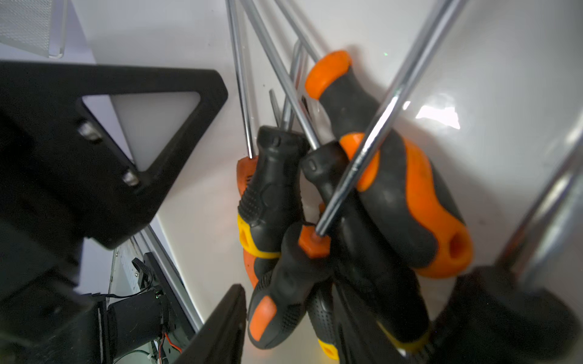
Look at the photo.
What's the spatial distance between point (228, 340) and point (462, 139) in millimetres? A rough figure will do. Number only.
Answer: 95
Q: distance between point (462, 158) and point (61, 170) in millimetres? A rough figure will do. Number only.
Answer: 136
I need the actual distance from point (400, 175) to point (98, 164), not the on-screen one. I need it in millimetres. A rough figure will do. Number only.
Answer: 111
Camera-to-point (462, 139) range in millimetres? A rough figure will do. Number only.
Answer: 63
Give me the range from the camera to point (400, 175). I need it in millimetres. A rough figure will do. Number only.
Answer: 64
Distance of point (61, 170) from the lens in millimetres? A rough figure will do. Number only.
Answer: 72
